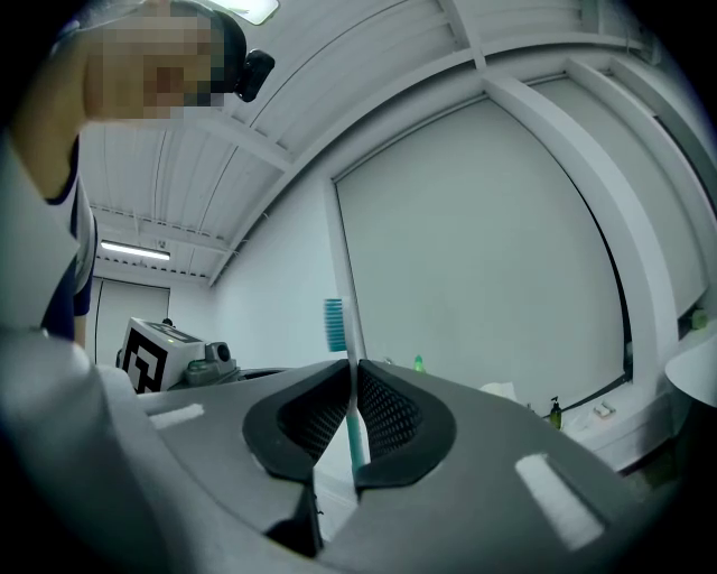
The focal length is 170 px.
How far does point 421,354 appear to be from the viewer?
85.8cm

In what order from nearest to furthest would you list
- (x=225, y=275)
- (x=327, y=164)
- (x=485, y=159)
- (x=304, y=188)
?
1. (x=485, y=159)
2. (x=327, y=164)
3. (x=304, y=188)
4. (x=225, y=275)

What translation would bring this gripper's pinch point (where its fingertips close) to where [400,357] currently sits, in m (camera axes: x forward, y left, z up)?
(0.817, -0.249, -0.377)

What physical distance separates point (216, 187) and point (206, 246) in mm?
1185

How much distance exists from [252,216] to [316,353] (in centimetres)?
184.7

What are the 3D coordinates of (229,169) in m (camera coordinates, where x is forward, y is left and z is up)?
(1.325, 1.364, 1.191)

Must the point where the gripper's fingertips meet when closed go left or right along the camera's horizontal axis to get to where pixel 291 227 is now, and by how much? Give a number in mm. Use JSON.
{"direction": "left", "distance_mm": 628}

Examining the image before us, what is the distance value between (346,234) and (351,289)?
1.466 ft

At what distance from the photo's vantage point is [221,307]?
9.470ft

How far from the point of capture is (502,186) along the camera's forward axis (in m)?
0.699

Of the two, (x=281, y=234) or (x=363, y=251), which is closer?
(x=363, y=251)

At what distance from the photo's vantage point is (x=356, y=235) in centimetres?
123.0

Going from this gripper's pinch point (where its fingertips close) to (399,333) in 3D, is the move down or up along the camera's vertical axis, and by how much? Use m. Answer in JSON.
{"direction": "down", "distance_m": 0.241}

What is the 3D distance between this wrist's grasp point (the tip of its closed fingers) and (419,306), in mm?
876

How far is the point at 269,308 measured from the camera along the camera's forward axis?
1.559m

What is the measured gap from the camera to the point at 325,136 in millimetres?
1137

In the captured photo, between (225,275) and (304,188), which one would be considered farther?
(225,275)

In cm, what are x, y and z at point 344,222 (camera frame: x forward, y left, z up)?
(132.4, 11.5, 48.9)

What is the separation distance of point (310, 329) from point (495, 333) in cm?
111.0

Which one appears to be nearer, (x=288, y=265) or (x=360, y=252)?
(x=360, y=252)

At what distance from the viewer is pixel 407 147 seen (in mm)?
1077

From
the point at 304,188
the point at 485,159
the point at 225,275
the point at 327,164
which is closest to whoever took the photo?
the point at 485,159

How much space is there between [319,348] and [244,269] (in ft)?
6.170

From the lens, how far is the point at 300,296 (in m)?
1.261

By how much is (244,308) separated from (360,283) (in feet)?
5.843

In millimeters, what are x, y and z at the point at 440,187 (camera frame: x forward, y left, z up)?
(908, -507, 588)

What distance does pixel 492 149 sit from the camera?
0.723m
